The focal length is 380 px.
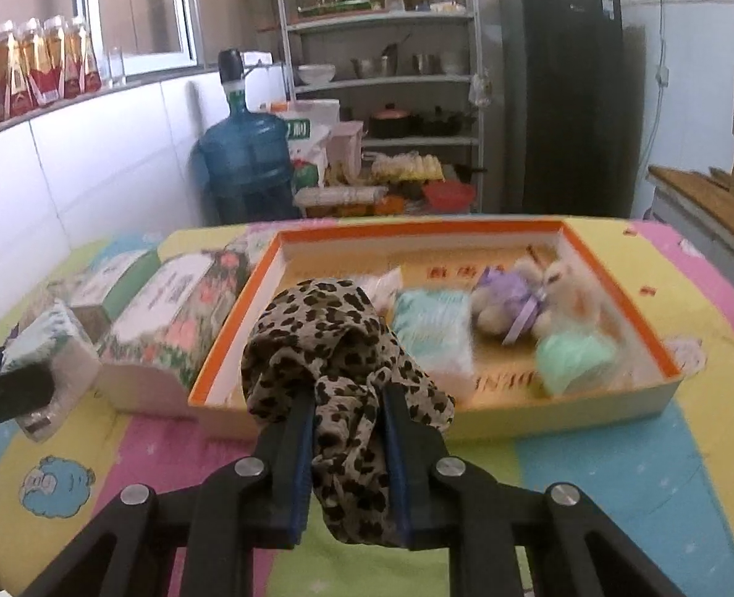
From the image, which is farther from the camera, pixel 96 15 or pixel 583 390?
pixel 96 15

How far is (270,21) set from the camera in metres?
1.647

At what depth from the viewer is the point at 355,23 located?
1630 mm

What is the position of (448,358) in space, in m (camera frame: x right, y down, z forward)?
(0.048, 0.035, 0.215)

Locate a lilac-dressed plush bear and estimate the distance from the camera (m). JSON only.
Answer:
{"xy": [508, 304], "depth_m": 0.246}

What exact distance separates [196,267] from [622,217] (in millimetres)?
2299

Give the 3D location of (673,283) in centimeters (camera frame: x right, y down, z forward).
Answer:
(32.0, -1.4, 29.8)

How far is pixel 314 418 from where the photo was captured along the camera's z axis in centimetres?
10.1

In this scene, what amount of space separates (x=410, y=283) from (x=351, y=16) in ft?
6.080

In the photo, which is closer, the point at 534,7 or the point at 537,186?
the point at 534,7

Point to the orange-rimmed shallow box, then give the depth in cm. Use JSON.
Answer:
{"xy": [618, 399], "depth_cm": 17.5}

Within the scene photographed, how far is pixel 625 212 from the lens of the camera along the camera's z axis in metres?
1.808

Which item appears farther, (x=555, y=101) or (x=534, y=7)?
(x=555, y=101)

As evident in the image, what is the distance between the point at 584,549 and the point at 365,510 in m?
0.060

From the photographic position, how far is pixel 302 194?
1.100 metres

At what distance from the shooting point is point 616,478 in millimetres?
161

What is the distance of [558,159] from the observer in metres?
1.670

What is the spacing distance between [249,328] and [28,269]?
1.629 ft

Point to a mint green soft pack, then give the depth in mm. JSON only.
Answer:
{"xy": [576, 356], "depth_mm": 182}

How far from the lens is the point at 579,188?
174.2 cm
